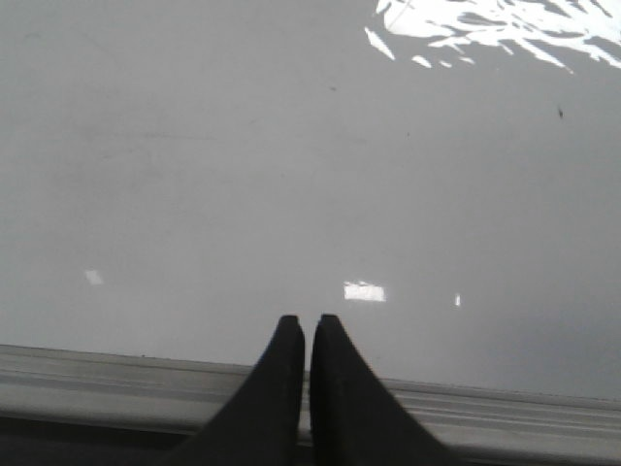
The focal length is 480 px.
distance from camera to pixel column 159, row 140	17.0 centimetres
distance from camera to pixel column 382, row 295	16.4 centimetres
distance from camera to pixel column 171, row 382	15.1 centimetres
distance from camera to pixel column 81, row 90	17.1 centimetres
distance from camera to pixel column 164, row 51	17.1 centimetres
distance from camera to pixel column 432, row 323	16.2 centimetres
